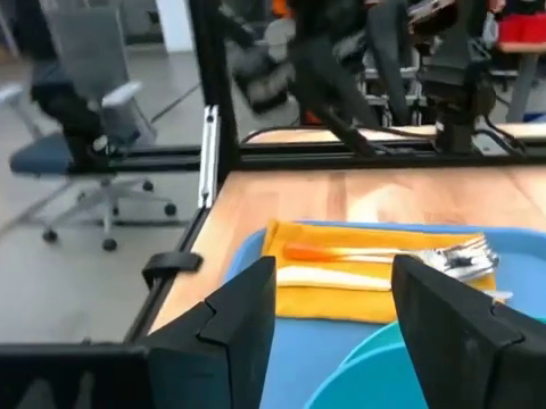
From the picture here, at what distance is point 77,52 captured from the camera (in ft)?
6.102

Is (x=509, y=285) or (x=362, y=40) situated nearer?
(x=362, y=40)

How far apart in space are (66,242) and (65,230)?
144mm

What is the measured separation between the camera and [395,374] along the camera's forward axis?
0.198 m

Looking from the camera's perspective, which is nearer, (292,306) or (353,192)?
(292,306)

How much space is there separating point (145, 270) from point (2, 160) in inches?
134.14

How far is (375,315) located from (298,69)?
0.694ft

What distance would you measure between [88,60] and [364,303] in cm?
200.7

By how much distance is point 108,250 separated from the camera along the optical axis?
1.891 m

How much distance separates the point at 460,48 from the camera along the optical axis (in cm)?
47.5

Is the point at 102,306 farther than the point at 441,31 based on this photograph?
Yes

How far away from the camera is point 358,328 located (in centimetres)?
30.7

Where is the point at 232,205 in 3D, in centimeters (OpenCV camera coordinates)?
(-5.4, 0.1, 51.2)

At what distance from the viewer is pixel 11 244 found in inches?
79.84

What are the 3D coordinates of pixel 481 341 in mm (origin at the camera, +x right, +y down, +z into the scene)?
(36, 24, 60)

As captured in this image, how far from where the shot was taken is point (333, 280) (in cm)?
35.0

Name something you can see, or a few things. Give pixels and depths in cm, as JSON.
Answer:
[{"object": "office chair", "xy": [49, 155], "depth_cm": 178.8}]

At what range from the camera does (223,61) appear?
516mm
